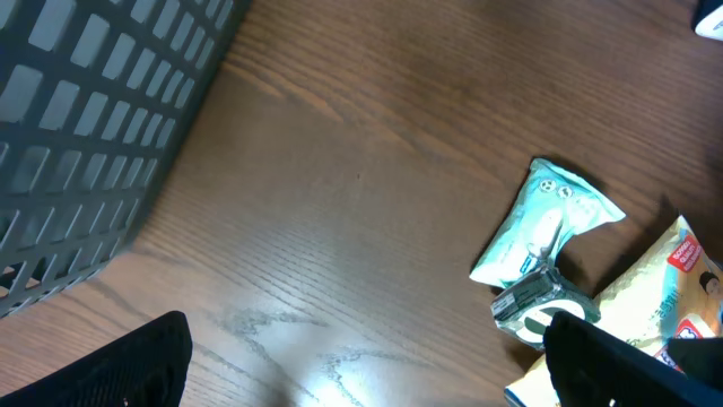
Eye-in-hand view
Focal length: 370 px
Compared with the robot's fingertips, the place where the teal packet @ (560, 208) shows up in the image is higher.
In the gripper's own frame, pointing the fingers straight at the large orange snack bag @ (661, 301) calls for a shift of 23.8 cm right and 12.4 cm down.
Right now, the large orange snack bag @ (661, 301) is 31.0 cm from the gripper tips.
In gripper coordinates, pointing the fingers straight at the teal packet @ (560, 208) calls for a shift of 16.8 cm right and 6.7 cm down.
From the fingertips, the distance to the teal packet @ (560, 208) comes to 27.5 cm.
